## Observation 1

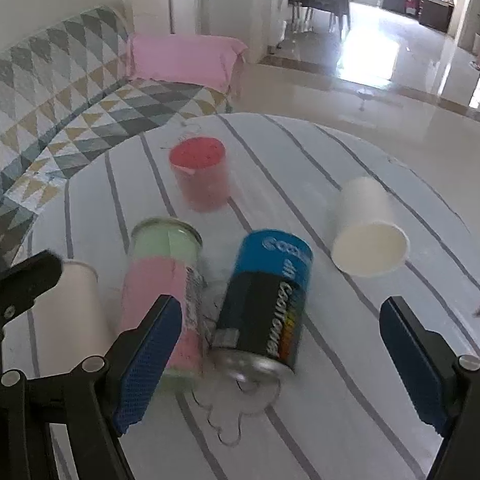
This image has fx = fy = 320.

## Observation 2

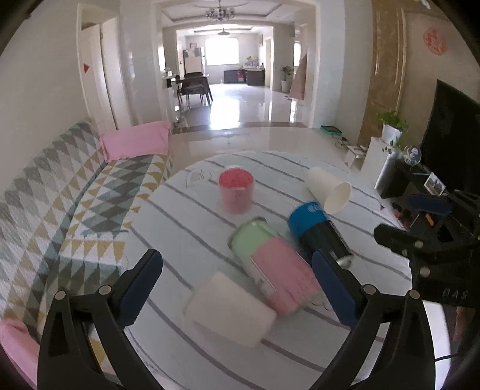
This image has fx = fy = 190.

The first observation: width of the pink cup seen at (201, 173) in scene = 52 millimeters
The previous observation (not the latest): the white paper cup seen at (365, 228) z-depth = 262 millimeters
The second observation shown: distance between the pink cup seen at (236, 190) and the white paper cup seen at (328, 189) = 162 millimeters
